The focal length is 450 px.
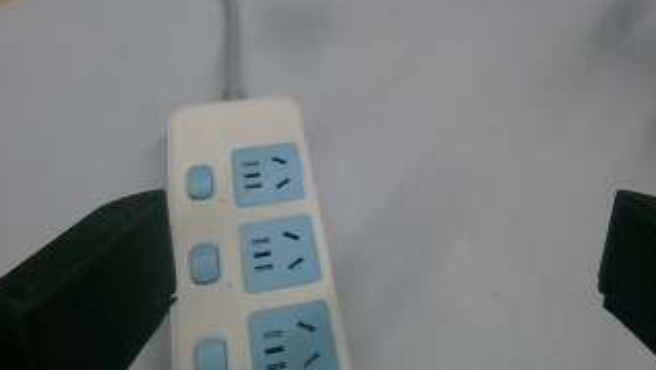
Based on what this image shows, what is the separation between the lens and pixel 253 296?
19.6cm

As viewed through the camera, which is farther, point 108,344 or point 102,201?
point 102,201

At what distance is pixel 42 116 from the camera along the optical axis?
0.886 ft

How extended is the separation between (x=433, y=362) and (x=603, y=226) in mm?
133

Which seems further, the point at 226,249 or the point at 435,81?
the point at 435,81

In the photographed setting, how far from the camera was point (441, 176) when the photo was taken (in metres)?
0.266

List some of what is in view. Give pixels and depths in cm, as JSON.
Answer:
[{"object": "strip", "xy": [259, 269], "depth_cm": 20.2}]

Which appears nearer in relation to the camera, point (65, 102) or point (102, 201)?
point (102, 201)

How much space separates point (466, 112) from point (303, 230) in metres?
0.146

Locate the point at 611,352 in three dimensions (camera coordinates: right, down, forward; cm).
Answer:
(14.3, 8.5, 22.1)

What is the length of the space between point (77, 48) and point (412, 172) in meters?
0.231

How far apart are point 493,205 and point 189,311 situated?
173 mm

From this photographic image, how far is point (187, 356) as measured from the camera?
0.600 feet

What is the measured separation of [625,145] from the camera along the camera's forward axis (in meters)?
0.286

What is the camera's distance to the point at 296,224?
8.41 inches

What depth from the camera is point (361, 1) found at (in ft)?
1.103

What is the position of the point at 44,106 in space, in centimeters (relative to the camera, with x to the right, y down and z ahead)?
(-17.0, -4.7, 27.3)

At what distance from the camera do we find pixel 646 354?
0.221 meters
